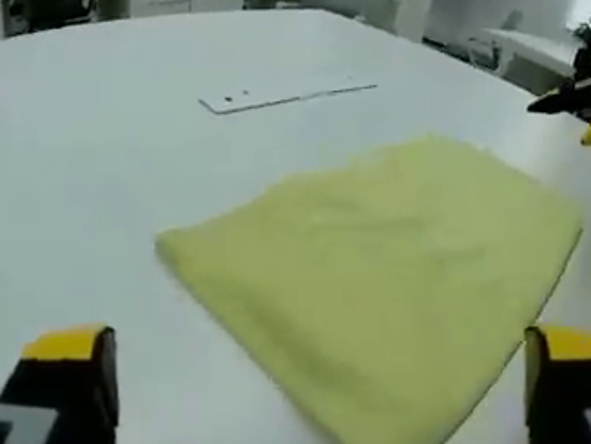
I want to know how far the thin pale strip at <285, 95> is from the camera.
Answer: About 49.3 centimeters from the camera.
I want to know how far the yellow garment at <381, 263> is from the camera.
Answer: About 26.5 centimeters from the camera.
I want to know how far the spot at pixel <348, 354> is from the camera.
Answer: About 20.6 centimeters from the camera.
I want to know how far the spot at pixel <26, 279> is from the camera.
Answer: About 20.8 centimeters from the camera.
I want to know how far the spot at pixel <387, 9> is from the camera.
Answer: About 339.3 centimeters from the camera.
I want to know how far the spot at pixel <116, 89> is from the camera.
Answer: About 45.1 centimeters from the camera.
